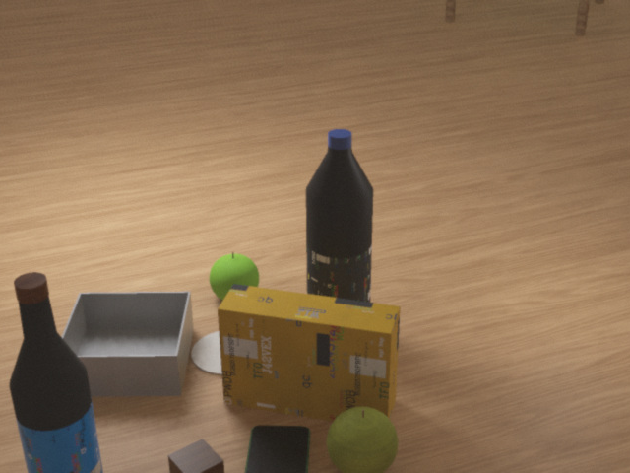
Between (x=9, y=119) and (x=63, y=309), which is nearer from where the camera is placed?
(x=63, y=309)

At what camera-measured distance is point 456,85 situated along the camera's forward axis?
2198 millimetres

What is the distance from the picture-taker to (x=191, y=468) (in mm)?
989

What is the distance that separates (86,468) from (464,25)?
2038 mm

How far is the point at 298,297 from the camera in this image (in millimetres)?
1107

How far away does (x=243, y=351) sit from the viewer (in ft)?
3.626

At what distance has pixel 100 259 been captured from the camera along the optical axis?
1.476m

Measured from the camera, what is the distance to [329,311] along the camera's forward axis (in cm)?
107.8

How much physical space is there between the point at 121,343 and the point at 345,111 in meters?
0.956

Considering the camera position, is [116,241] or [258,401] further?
[116,241]

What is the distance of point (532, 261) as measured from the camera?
1462 millimetres

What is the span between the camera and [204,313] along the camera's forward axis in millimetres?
1335

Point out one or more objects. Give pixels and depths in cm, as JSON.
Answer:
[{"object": "bottle", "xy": [340, 224], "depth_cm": 114.4}, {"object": "bin", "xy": [132, 335], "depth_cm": 128.3}, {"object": "box", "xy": [307, 353], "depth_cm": 108.2}]

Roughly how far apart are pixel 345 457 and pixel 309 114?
1.156 m

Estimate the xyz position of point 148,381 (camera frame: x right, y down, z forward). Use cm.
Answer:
(-21.4, 18.7, 115.8)

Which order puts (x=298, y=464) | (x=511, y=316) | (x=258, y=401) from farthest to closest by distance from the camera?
(x=511, y=316) → (x=258, y=401) → (x=298, y=464)

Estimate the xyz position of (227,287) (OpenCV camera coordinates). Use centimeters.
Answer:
(-12.8, 7.4, 132.2)

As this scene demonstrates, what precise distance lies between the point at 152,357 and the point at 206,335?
15.7 cm
